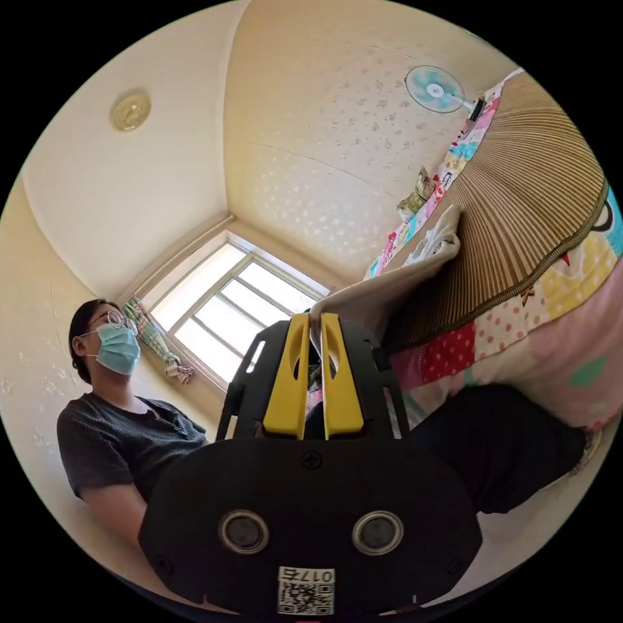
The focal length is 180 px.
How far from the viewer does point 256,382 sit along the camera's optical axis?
0.237 feet

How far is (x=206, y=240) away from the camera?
2.63 m

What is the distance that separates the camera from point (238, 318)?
2.42 m

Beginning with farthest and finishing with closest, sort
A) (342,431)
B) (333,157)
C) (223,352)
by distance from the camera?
(223,352) > (333,157) > (342,431)

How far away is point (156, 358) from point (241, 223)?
257.9 centimetres

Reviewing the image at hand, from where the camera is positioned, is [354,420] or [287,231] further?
[287,231]

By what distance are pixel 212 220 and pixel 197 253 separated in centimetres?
70.9

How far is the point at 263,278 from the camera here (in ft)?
9.33

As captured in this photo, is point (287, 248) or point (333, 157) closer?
point (333, 157)

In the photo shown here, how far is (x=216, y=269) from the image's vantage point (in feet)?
9.15

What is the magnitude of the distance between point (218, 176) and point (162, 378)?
2.97 m

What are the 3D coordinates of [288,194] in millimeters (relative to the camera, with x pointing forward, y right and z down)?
(2122, -297, -1533)

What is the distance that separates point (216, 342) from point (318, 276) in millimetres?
1704

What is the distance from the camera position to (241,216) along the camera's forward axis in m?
2.87

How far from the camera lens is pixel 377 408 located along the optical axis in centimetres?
6.2

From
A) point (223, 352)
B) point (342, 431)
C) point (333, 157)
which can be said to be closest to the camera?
point (342, 431)

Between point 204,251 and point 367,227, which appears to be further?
point 204,251

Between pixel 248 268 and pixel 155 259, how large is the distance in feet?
5.11

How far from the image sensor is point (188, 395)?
165.1 centimetres

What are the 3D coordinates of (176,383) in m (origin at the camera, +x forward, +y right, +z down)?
(1.661, -1.545, 0.806)

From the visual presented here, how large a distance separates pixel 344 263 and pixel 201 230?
8.090 ft

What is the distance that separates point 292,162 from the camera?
1737 mm

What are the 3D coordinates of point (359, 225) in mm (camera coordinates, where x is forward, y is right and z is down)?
(1968, 562, -1008)
